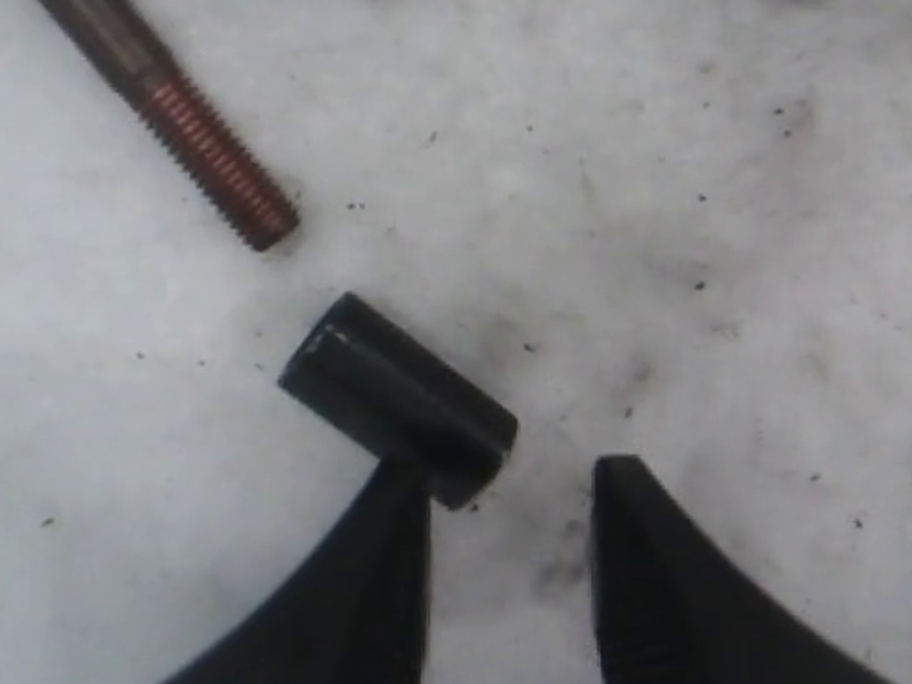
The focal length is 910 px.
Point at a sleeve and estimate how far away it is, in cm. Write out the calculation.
Pixel: (397, 397)
Edges: (309, 335), (497, 471)
Size in the image = √((497 - 309)² + (471 - 335)²) = 232 px
Physical size ≈ 3.4 cm
Depth = focal length · physical size / size in the image = 910 · 3.4 / 232 = 13.3 cm
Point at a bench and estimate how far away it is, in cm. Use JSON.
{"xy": [810, 240], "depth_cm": 14.2}
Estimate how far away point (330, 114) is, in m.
0.135
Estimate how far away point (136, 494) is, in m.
0.149
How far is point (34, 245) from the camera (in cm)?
13.9
